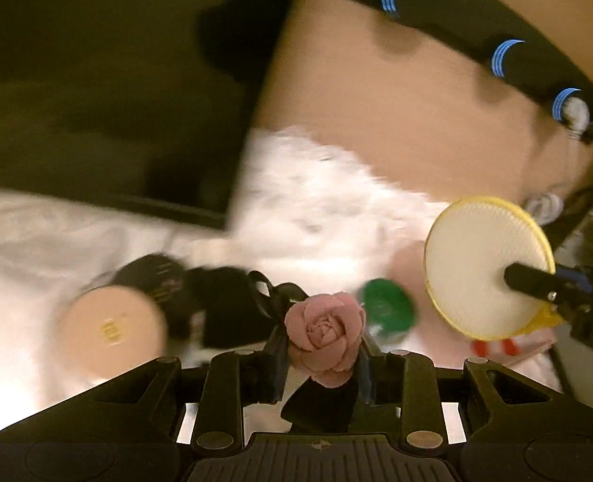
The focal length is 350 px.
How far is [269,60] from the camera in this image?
23.6 centimetres

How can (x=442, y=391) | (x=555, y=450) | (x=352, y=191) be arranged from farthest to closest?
(x=352, y=191) → (x=442, y=391) → (x=555, y=450)

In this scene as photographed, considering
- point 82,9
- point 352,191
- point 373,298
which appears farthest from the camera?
point 352,191

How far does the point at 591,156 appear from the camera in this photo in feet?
1.502

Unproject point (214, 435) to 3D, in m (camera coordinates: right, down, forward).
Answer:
(-0.017, 0.038, 0.062)

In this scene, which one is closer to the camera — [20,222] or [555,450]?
[555,450]

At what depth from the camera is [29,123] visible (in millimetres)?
226

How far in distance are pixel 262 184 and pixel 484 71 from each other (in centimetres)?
31.3

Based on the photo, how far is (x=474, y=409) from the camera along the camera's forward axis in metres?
0.073

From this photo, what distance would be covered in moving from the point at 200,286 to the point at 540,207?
1.737 ft

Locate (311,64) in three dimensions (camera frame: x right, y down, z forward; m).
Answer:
(0.014, -0.191, 0.355)

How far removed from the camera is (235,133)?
0.266 meters

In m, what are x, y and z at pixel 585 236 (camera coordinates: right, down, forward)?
(0.512, -0.013, 0.485)

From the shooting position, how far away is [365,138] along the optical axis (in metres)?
0.421

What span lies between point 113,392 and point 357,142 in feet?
1.311

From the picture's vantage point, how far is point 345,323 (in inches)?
5.17

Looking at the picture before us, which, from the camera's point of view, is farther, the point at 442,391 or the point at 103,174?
the point at 103,174

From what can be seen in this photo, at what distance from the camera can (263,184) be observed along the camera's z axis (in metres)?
0.374

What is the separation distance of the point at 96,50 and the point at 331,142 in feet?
0.875

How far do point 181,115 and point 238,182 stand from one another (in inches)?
2.89

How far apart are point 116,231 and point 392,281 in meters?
0.275

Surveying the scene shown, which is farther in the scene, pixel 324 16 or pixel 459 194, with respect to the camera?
pixel 459 194

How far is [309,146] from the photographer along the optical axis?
383 millimetres
